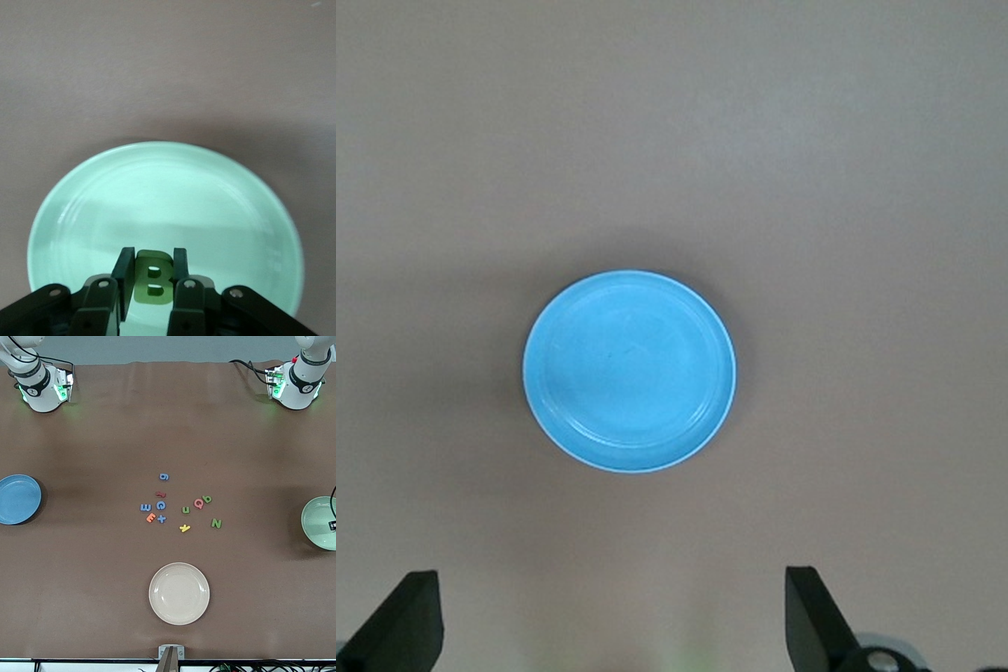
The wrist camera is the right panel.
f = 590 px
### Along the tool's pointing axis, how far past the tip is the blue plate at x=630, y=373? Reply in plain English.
The fingertips would come level with the blue plate at x=630, y=373 after a forward move of 0.406 meters.

